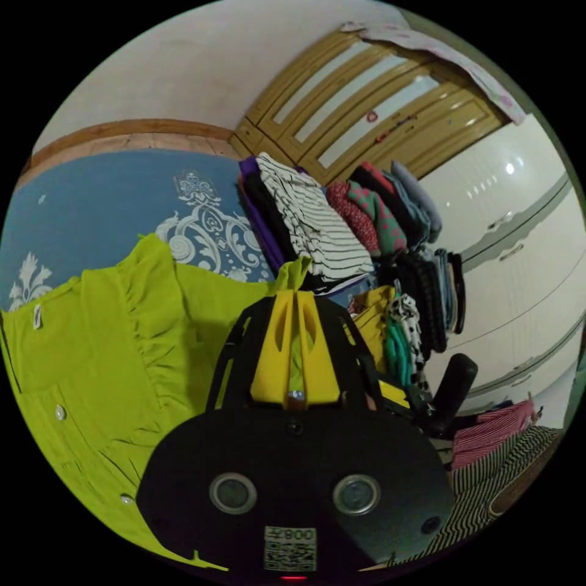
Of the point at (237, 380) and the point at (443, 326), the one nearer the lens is the point at (237, 380).
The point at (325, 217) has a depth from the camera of 0.469 meters.
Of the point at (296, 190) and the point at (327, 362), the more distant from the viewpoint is the point at (296, 190).
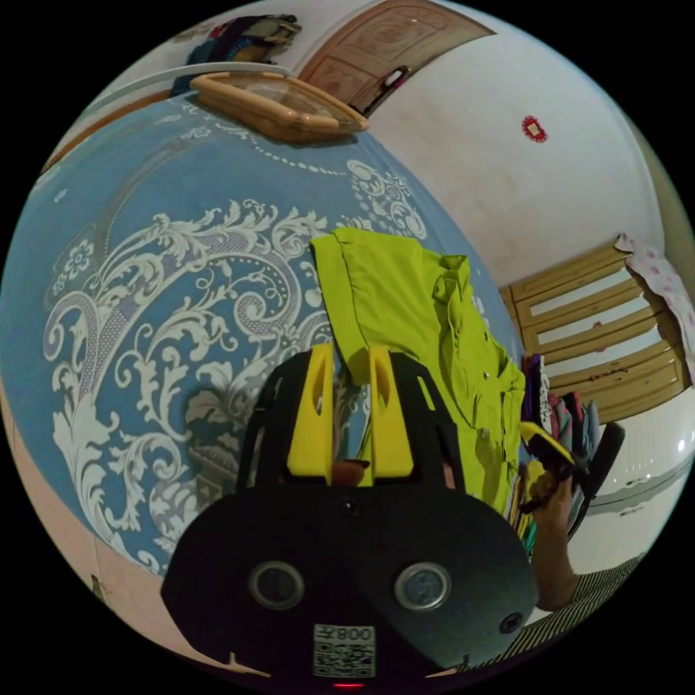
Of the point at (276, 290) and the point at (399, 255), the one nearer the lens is the point at (276, 290).
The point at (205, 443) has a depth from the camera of 0.138 meters.
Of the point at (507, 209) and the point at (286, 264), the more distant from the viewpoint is the point at (507, 209).
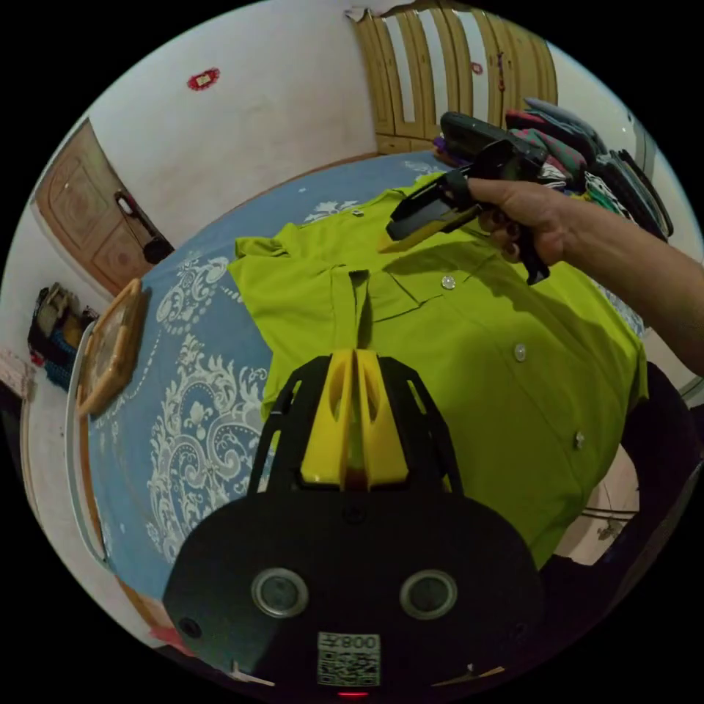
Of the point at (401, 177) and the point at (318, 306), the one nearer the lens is the point at (318, 306).
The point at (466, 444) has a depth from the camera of 0.214 meters.
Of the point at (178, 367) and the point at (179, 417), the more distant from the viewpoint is the point at (178, 367).
